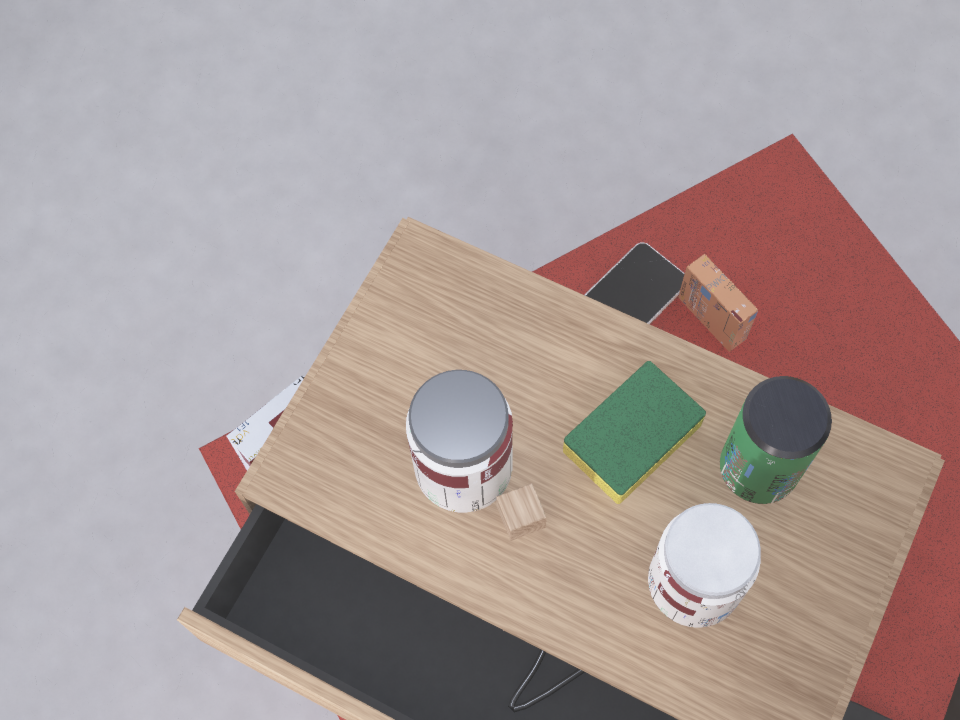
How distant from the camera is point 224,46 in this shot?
7.761 ft

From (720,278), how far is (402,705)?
0.58 m

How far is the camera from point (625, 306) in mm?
1453

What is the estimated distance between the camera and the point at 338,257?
86.09 inches

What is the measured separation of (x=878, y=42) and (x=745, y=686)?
1.66 meters

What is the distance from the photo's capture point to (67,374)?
211.1 centimetres

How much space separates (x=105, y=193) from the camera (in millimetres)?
2247

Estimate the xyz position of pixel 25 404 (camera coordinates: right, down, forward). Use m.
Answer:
(-0.741, 0.073, 2.092)

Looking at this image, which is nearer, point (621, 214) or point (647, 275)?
point (647, 275)

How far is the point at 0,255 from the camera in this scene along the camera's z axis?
220.2cm

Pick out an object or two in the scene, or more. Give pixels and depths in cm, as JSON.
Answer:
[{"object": "block", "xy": [521, 512], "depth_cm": 102.2}]

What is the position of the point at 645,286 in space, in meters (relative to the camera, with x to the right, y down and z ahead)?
(0.189, -0.084, 1.463)

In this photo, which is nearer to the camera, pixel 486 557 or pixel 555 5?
pixel 486 557

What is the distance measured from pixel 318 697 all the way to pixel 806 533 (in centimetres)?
41.4

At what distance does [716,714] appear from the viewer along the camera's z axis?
98.7 centimetres

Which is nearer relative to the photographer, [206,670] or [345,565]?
[345,565]

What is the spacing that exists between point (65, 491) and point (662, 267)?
3.536 ft

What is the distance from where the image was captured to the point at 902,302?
4.781ft
